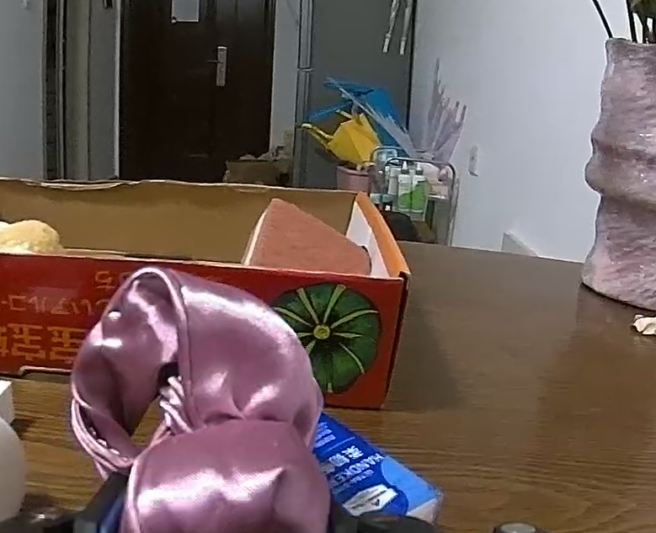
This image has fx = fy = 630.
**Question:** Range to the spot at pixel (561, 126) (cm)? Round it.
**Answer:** 127 cm

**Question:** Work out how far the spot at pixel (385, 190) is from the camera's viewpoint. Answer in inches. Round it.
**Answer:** 84 in

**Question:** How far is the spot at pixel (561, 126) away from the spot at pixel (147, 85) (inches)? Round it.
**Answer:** 158 in

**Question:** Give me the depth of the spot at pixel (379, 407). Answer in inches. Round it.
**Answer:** 12 in

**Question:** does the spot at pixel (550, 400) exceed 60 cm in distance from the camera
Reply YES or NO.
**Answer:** NO

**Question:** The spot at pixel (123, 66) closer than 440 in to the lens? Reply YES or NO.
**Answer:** YES

